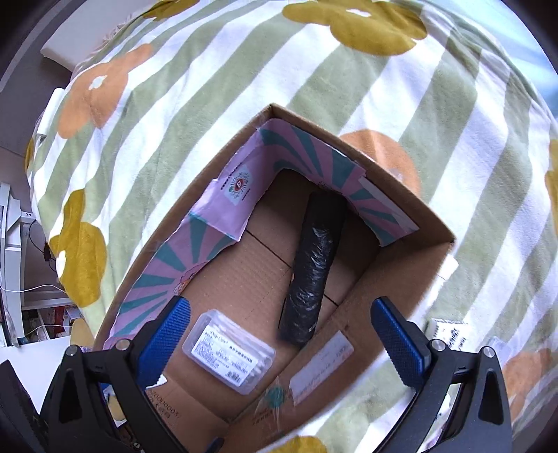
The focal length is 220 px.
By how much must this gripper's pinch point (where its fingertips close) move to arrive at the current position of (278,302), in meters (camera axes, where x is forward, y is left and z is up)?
(0.084, 0.001, -0.031)

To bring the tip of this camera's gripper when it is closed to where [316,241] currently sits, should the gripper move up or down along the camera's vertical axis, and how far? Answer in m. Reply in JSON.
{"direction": "up", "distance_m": 0.032}

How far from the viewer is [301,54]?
8.25 inches

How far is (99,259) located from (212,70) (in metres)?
0.343

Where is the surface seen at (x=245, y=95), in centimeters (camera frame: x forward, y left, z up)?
(23.0, 4.3, 18.4)

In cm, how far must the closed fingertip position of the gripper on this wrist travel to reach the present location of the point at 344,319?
7.4

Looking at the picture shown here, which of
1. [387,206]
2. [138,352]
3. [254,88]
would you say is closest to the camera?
[138,352]

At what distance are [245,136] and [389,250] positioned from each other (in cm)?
15.5

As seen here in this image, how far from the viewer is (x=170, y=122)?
0.804ft

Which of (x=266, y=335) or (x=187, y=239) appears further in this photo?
(x=266, y=335)

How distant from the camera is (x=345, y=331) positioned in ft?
0.498

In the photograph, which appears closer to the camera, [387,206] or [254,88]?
[387,206]

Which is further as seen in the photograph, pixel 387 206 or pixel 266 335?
pixel 266 335

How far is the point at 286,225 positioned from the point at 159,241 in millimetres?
124

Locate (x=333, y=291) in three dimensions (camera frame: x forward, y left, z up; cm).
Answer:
(20.3, -5.5, -5.4)

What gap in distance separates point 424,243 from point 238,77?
0.976 ft

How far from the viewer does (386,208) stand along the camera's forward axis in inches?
5.66

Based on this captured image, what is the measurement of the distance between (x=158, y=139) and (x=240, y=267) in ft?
0.721

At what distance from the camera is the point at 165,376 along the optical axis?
7.79 inches

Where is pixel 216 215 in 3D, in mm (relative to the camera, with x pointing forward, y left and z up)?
(162, 50, 17)

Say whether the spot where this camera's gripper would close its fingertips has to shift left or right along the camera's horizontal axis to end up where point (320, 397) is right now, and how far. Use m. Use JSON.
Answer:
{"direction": "right", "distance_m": 0.027}

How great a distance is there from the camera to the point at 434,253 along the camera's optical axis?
11.9 centimetres

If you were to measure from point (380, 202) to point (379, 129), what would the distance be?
125 millimetres

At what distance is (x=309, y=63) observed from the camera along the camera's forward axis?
210mm

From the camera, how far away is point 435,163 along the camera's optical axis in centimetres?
19.3

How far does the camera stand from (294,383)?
0.496 ft

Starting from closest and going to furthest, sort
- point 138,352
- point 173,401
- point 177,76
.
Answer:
point 138,352, point 173,401, point 177,76
